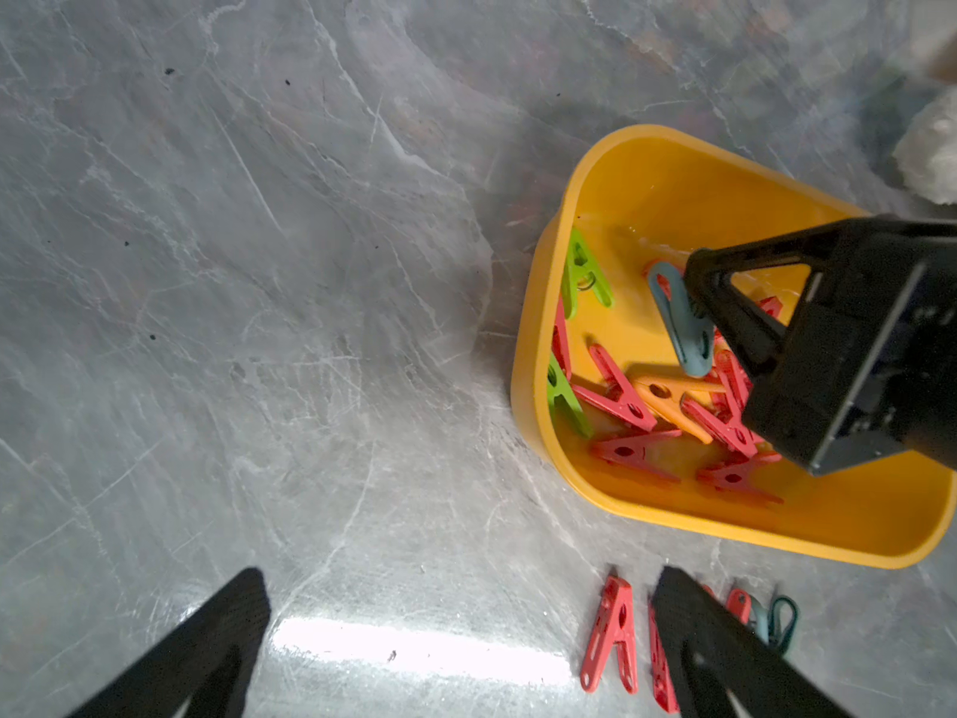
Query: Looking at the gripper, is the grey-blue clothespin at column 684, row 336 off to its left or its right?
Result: Right for the grey-blue clothespin at column 684, row 336.
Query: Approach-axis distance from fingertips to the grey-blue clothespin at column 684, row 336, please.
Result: 4.8 inches or so.
